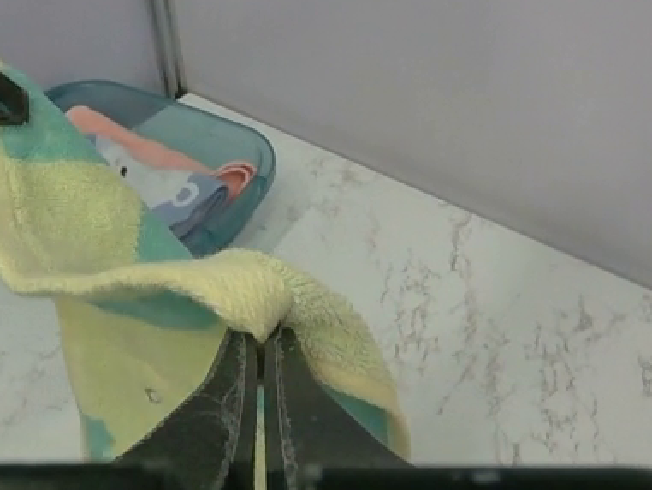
pixel <462, 290> distance from viewpoint	75cm
the salmon-pink towel seen at <168, 158> distance from viewpoint	84cm
line length the light blue towel seen at <165, 194> to the tray seen at <240, 155>	10cm
